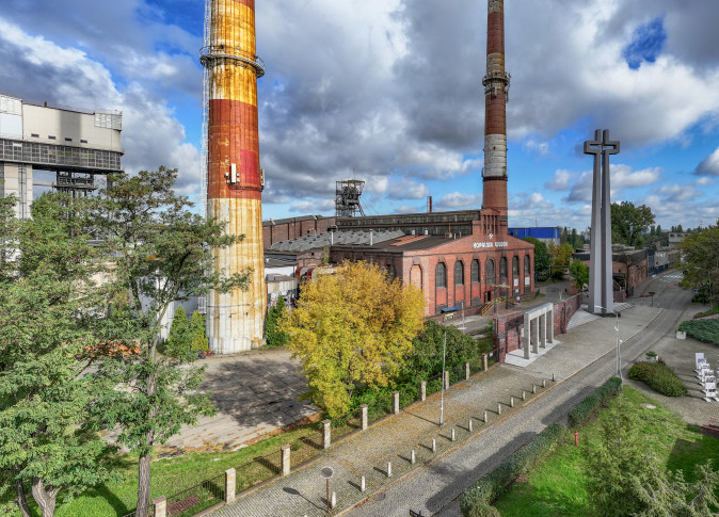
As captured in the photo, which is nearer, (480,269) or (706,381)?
(706,381)

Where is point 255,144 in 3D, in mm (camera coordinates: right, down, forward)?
(-9893, -11238, 37875)

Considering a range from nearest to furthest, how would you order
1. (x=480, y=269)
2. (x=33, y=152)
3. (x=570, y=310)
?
(x=570, y=310), (x=480, y=269), (x=33, y=152)

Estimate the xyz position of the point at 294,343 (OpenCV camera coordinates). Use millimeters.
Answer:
(-3406, 4568, 22221)

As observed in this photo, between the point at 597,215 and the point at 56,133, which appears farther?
the point at 56,133

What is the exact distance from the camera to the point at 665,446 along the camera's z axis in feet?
68.5

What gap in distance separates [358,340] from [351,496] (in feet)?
24.3

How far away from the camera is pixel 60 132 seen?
218 feet

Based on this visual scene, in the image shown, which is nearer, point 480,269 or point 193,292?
point 193,292

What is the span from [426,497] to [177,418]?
1096 cm

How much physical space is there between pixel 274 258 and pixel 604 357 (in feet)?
157

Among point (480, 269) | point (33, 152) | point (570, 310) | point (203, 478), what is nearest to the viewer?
point (203, 478)

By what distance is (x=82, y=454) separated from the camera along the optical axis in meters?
13.7

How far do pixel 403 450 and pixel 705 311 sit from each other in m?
52.4

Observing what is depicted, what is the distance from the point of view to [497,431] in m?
23.0

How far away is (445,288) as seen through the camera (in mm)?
50437

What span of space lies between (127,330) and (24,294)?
392 centimetres

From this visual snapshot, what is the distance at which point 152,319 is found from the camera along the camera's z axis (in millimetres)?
17352

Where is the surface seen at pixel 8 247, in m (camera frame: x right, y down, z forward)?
(-13.90, -0.54, 16.66)

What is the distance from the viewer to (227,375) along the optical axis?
33.4 m

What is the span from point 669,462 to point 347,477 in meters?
16.2

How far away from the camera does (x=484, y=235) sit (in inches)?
2128

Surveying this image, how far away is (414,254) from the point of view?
153 feet
